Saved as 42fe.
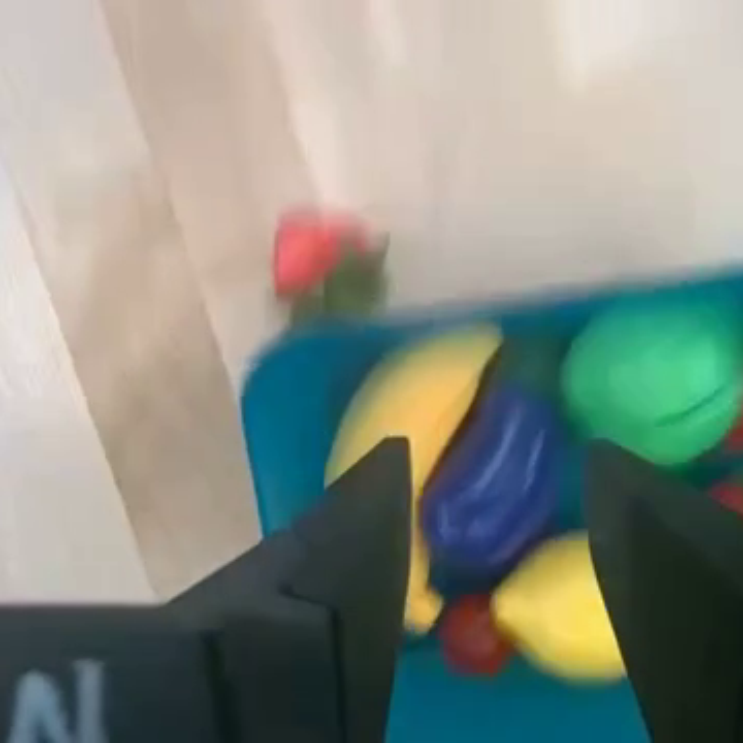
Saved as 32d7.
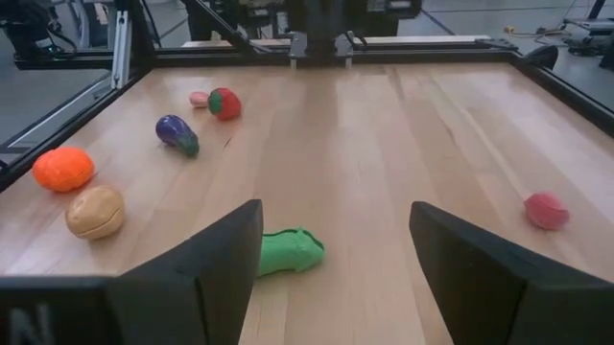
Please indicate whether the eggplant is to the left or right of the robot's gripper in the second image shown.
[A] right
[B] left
B
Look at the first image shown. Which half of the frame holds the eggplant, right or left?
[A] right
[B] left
A
